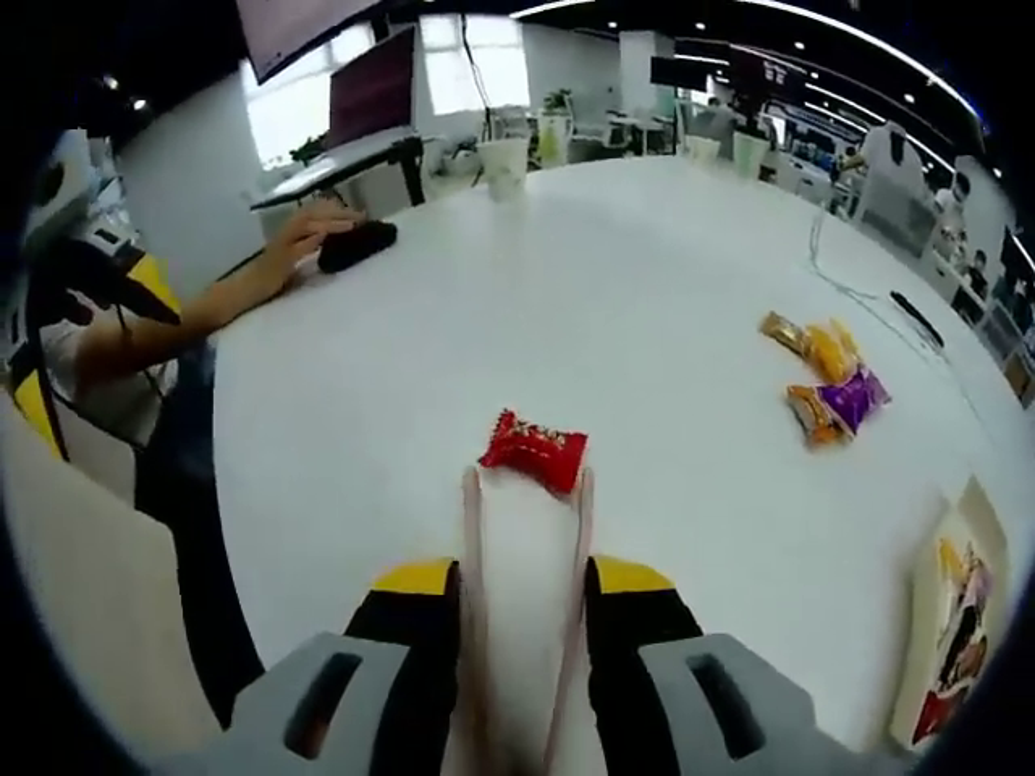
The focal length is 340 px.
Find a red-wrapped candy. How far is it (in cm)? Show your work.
Pixel: (534, 450)
Edges: (492, 434), (579, 468)
Size in the image = √((579 - 492)² + (468 - 434)²) = 93 px
True size ≈ 4.2 cm
Distance = focal length × true size / size in the image = 340 × 4.2 / 93 = 15.4 cm
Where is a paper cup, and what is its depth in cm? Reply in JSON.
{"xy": [503, 162], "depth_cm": 38.5}
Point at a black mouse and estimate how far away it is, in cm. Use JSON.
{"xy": [353, 243], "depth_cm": 31.8}
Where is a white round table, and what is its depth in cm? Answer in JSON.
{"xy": [647, 307], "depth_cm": 22.7}
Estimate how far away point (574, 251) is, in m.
0.292
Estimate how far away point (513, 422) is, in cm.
15.7
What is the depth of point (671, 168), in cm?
57.3
